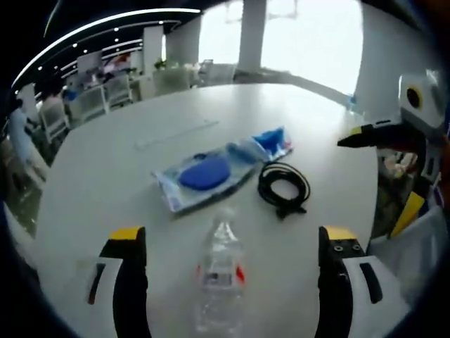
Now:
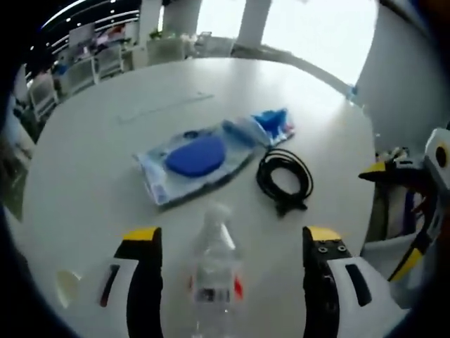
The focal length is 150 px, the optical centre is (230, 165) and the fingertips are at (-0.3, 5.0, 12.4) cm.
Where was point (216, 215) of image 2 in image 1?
[222, 217]
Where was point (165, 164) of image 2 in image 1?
[178, 180]
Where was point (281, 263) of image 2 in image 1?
[283, 260]
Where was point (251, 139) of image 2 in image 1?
[252, 156]
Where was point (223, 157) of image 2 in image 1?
[228, 173]
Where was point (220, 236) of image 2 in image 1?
[223, 231]
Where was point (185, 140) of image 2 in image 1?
[195, 161]
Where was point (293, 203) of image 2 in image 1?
[292, 208]
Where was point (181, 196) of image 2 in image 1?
[192, 204]
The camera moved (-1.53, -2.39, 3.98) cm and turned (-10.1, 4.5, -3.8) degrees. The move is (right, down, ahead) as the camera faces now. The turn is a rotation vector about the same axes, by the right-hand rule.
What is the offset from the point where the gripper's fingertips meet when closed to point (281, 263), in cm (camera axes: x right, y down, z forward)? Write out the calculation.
Match in image 1: (283, 260)
Lens distortion: large, but it has little effect on this depth
Corrected for the turn = (283, 260) rotated by (10.1, -4.5, 3.8) degrees = (261, 227)
Shift in y = 227 - 263 = -36 px
Pixels from centre = 227 - 165 = 62 px
Depth = (focal length * move down - pixels from centre * move ahead) / shift = (150 * (-2.39) - 62 * 3.98) / (-36) = (-358.5 - 246.76) / (-36) = -605.26 / (-36) = 16.8 cm
Right of the camera: about 7.1 cm
Down from the camera: about 13.7 cm
From the fingertips = (right, down, depth) - fingertips = (7.1, 13.7, 16.8) - (-0.3, 5.0, 12.4) = (7.4, 8.7, 4.4) cm
Between the fingers? no
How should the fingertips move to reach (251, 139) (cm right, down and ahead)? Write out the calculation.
Match in image 1: (252, 156)
Lens distortion: small
Corrected for the turn = (252, 156) rotated by (10.1, -4.5, 3.8) degrees = (242, 130)
Shift in x = 242 - 251 = -9 px, too small to triangulate
Depth: about 27.8 cm
Right of the camera: about 3.9 cm
Down from the camera: about -5.0 cm
From the fingertips = (right, down, depth) - fingertips = (3.9, -5.0, 27.8) - (-0.3, 5.0, 12.4) = (4.2, -10.0, 15.4) cm
Between the fingers? no
